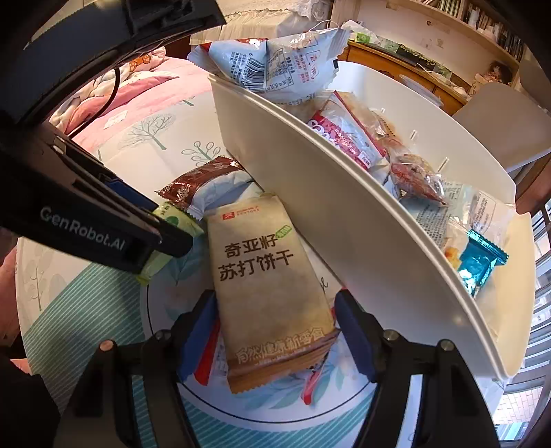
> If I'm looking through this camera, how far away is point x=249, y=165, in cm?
Around 18.7 cm.
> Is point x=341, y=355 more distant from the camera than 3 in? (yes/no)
Yes
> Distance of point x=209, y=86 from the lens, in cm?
Somewhere near 61.9 cm.
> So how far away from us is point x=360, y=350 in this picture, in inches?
3.0 in.
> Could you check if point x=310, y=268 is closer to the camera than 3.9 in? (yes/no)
No
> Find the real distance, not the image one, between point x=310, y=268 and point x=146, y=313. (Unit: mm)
About 127 mm, straight-line.
